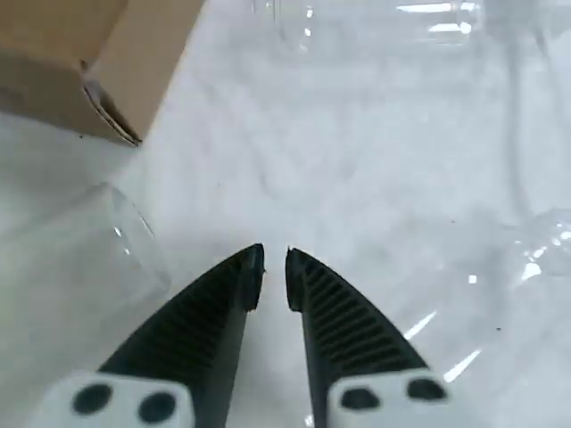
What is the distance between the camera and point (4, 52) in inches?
4.67

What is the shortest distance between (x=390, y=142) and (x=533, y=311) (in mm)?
92

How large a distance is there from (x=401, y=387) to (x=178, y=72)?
0.163 metres

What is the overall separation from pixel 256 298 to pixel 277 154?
7.1 cm

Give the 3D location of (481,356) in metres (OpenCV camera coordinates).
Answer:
(0.073, 0.055, 0.157)

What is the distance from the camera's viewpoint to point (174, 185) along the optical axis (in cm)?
17.0

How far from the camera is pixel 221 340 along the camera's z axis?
0.097m

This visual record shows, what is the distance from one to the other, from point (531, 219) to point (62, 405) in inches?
7.12

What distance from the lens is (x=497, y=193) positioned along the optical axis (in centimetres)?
17.9

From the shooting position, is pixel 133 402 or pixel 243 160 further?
pixel 243 160

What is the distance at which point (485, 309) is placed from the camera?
163 mm

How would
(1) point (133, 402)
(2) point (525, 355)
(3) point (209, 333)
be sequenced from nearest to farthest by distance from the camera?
1. (1) point (133, 402)
2. (3) point (209, 333)
3. (2) point (525, 355)

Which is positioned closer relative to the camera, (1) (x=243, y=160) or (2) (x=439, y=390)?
(2) (x=439, y=390)

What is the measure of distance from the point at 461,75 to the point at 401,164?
59 millimetres

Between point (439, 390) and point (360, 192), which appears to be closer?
point (439, 390)

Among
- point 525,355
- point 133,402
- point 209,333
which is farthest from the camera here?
point 525,355

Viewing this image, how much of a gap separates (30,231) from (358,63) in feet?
0.530

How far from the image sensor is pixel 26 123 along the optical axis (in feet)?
0.568

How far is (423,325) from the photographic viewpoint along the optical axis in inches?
6.32

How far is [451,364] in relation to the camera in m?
0.156

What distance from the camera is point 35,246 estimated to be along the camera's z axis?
0.523ft

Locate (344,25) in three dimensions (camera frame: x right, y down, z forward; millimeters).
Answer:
(25, -93, 200)

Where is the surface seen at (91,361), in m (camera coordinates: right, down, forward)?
(-0.074, 0.054, 0.148)
